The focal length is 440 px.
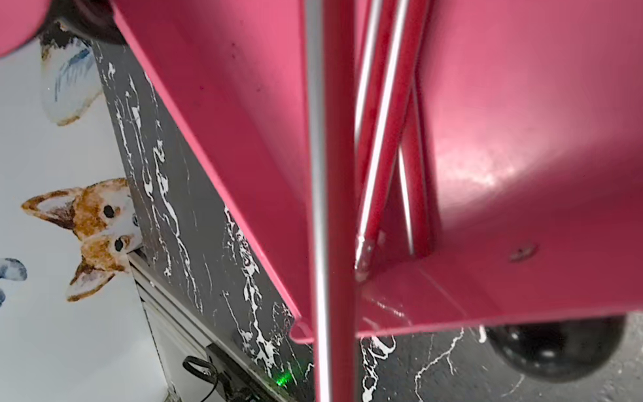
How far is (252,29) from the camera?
14.8 centimetres

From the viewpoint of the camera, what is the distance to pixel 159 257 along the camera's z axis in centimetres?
53.2

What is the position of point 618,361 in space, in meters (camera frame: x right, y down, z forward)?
(0.117, 0.059, 0.161)

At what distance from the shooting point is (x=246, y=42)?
0.151 metres

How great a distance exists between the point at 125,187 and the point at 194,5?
1.651 feet

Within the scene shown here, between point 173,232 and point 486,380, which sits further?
point 173,232

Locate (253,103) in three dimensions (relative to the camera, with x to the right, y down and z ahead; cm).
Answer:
(-2.3, -2.9, 15.7)

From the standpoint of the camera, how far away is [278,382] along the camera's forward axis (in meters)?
0.400

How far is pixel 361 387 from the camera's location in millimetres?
298

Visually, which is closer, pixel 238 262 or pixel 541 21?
pixel 541 21

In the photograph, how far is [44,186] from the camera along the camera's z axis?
0.541m

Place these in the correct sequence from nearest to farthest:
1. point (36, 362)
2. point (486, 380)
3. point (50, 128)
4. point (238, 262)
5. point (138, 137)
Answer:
point (486, 380) < point (238, 262) < point (138, 137) < point (50, 128) < point (36, 362)

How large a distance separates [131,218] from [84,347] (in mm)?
185

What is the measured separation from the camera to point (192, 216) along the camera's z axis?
1.381ft

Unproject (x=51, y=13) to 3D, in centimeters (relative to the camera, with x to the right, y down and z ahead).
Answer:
(-7.2, -4.5, 13.0)

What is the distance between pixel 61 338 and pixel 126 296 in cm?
9.5

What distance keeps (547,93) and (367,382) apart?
240mm

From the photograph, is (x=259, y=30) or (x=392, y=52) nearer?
(x=392, y=52)

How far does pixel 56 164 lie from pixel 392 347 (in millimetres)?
470

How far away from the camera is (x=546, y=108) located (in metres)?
0.096

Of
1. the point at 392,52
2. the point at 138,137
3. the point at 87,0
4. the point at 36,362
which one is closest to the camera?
the point at 392,52

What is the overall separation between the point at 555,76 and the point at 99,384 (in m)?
0.726

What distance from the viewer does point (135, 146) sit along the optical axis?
470mm
